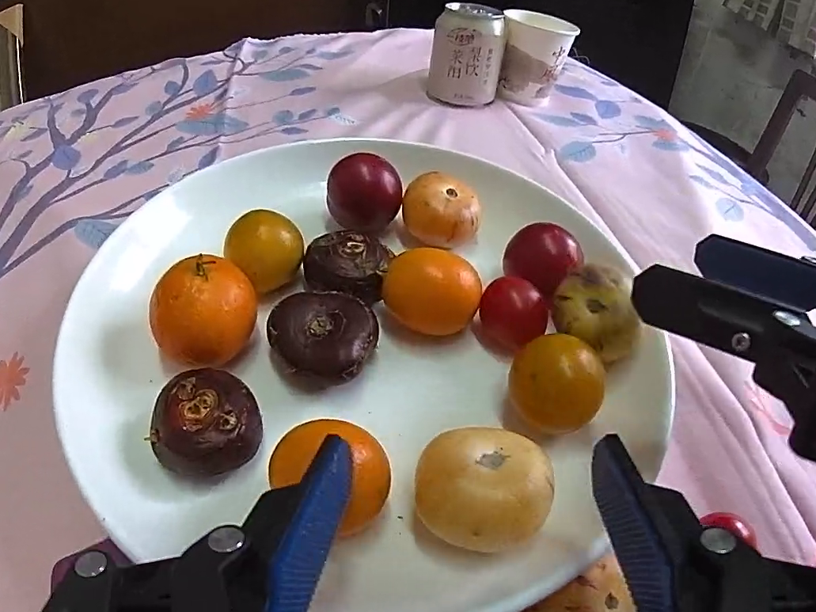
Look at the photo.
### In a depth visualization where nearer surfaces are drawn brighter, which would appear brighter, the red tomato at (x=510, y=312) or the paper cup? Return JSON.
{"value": "the red tomato"}

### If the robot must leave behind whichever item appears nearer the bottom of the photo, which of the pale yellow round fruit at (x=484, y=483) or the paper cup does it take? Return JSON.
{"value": "the paper cup"}

